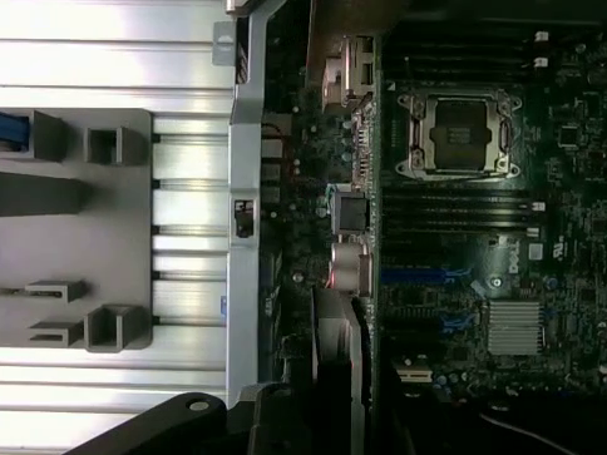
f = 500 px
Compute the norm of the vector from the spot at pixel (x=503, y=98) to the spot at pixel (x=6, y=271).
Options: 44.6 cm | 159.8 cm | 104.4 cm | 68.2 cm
44.6 cm
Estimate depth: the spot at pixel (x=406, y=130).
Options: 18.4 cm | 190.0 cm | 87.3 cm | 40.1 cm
40.1 cm
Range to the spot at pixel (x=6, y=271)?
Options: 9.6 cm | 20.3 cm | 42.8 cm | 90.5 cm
42.8 cm
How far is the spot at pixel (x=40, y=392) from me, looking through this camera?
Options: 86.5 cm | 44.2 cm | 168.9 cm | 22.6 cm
44.2 cm
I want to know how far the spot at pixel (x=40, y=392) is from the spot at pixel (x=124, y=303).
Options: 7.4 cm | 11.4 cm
11.4 cm
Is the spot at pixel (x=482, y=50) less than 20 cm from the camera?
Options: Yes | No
No
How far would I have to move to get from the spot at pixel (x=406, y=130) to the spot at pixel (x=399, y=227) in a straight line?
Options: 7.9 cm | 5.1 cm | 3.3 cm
7.9 cm
